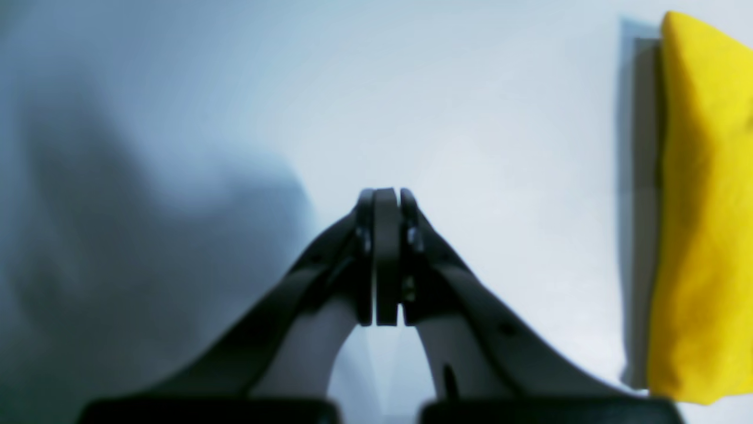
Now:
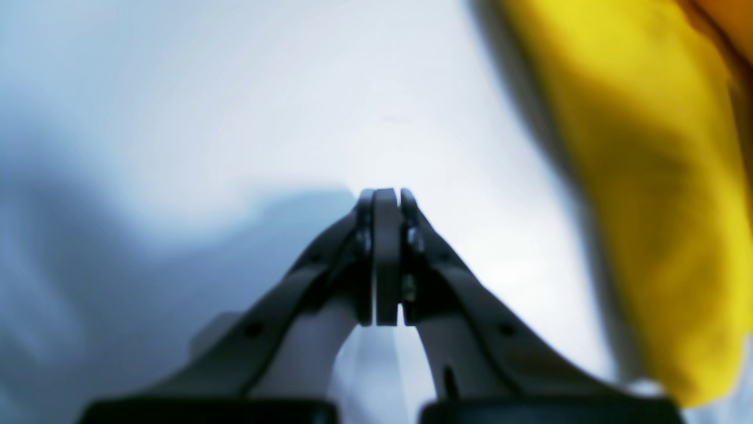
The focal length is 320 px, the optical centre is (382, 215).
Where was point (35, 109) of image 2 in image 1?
[425, 92]
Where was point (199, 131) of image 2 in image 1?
[529, 129]
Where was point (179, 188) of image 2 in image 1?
[507, 163]
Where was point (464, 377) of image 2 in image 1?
on the gripper
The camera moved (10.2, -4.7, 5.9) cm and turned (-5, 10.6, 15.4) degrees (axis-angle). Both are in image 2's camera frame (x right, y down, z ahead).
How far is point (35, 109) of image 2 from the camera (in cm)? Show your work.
In image 1: (425, 92)
Lens distortion: too large to triangulate
Depth by eye ≈ 11.9 cm
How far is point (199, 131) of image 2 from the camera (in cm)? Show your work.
In image 1: (529, 129)
Lens distortion: small
Corrected for the turn = (529, 129) rotated by (5, -10.6, -15.4) degrees = (436, 77)
Parallax in x = 436 − 199 = 237 px
Pixels from centre = 436 − 382 = 54 px
Depth = (focal length × move right − pixels from centre × move ahead) / parallax = (320 × 10.2 − 54 × 5.9) / 237 = (3264 − 318.6) / 237 = 2945.4 / 237 = 12.4 cm
